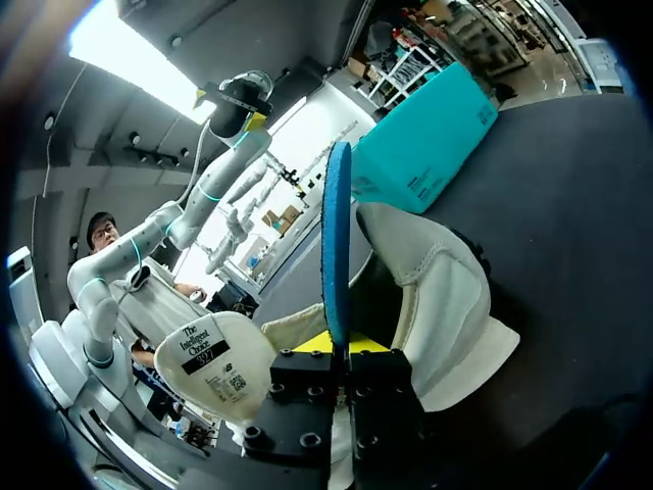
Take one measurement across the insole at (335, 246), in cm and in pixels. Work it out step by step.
Physical span ≈ 1.0 cm
Endpoints: (321, 246), (349, 246)
Apparent span = 349 - 321 = 28 px
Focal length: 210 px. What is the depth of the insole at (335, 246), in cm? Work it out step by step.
Depth = focal length · physical span / apparent span = 210 · 1.0 / 28 = 7.5 cm
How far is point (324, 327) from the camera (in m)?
0.141
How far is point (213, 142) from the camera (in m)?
3.624
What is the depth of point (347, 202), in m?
0.077
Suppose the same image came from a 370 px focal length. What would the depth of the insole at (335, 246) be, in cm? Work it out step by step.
Depth = focal length · physical span / apparent span = 370 · 1.0 / 28 = 13.2 cm
